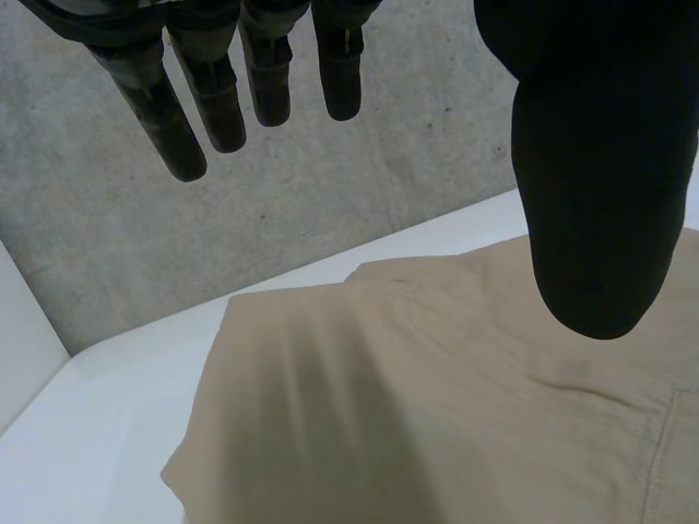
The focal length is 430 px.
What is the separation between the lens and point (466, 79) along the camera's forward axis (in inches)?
27.58

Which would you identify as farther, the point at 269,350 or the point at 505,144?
the point at 505,144

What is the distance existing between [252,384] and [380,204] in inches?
15.88

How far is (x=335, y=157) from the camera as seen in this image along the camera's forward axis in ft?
2.255

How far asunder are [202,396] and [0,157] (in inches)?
18.53

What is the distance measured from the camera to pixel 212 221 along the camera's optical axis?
2.199 ft

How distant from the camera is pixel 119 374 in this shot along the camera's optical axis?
0.534 m

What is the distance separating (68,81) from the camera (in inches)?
22.98

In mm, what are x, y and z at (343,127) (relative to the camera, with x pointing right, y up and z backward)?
(-11, 219, -678)

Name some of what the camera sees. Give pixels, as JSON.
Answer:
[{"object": "cloth", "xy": [437, 394]}]

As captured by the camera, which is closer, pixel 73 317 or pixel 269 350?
pixel 269 350

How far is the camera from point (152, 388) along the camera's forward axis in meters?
0.475

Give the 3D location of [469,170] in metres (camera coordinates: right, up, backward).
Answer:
(0.205, 0.164, -0.742)

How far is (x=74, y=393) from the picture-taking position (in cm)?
52.4

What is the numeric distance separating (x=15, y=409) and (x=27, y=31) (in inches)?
19.18

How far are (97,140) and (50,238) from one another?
162 mm

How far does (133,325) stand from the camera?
681 mm
